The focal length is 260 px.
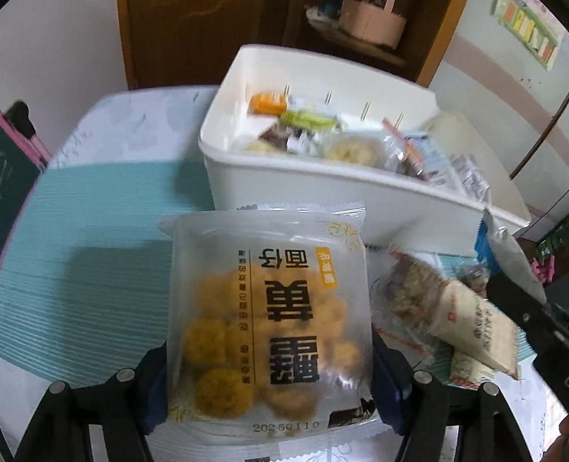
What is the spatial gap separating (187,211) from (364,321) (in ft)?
0.545

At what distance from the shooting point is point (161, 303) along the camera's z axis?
0.507 ft

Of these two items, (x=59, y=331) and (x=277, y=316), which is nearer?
(x=277, y=316)

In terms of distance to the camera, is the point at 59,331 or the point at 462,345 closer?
the point at 59,331

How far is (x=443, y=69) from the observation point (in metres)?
0.573

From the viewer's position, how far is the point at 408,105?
0.317 meters

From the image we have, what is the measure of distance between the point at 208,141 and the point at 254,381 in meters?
0.113

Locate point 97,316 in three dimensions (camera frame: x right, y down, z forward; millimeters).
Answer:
(-131, 56, 137)

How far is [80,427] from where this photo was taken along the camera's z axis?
0.042m

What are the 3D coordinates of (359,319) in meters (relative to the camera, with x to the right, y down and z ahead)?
(0.027, 0.031, 0.084)

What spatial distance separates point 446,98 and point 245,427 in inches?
38.29

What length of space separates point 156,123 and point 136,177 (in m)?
0.099

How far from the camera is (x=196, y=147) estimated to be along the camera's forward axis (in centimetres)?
25.1

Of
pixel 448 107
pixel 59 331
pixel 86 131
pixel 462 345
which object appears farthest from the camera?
pixel 448 107

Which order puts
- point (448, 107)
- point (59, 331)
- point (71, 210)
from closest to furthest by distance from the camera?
1. point (59, 331)
2. point (71, 210)
3. point (448, 107)

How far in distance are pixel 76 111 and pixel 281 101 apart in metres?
1.041

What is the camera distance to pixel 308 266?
0.091 metres

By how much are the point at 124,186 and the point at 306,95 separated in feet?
0.830

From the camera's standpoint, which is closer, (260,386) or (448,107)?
(260,386)

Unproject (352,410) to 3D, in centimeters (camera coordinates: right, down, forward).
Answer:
(2.4, 5.9, 6.8)

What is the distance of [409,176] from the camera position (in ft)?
0.590

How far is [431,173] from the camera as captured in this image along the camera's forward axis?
0.722 feet

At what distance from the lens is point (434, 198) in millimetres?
143
